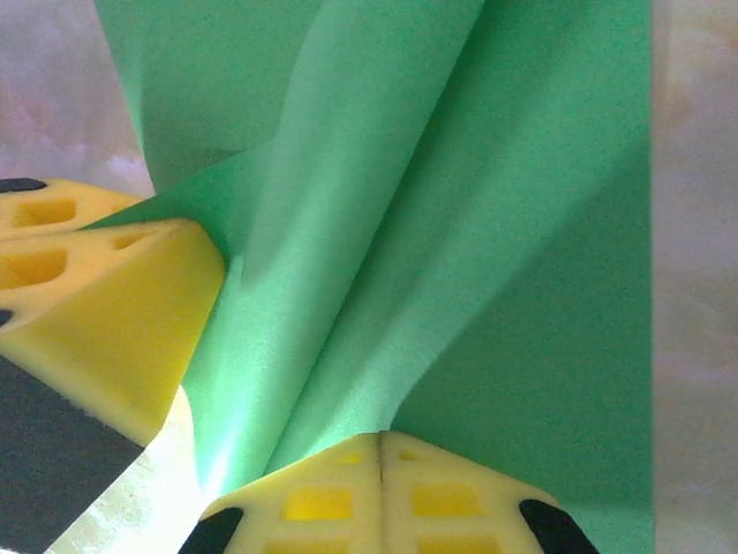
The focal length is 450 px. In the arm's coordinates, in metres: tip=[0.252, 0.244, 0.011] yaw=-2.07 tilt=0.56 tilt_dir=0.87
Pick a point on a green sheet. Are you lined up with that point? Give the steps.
Green sheet: pixel (416, 178)
Spot straight below the gripper: (384, 449)
Error right in the picture ≈ 0.008 m
Error up in the picture ≈ 0.057 m
Picture right, in the arm's axes = (cos(yaw), sin(yaw)) = (cos(-2.07), sin(-2.07)) = (-0.479, -0.878)
Picture up, in the arm's axes = (-sin(yaw), cos(yaw)) = (0.878, -0.479)
Move = error right × picture right + error up × picture up = 0.008 × (-0.479, -0.878) + 0.057 × (0.878, -0.479) = (0.046, -0.034) m
Target = tip + move = (0.252, 0.244) + (0.046, -0.034) = (0.298, 0.210) m
Distance to move = √(0.046² + (-0.034)²) = 0.057 m
Lined up (within 0.02 m)? 0.057 ≥ 0.02, so no
